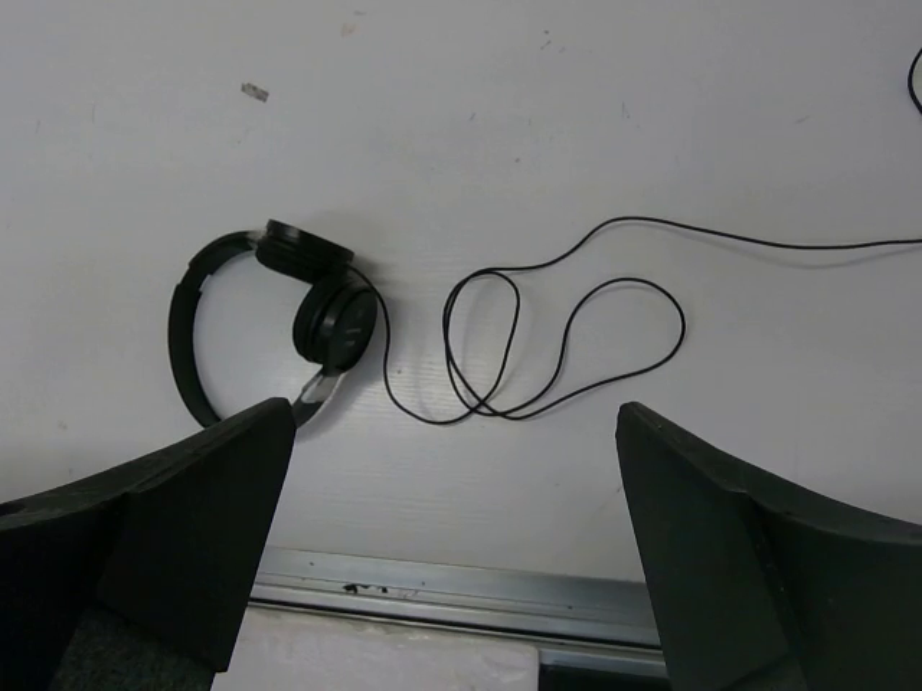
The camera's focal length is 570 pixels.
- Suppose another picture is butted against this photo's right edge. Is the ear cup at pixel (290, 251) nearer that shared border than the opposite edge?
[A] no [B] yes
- A
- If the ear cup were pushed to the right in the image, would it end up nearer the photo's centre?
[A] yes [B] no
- A
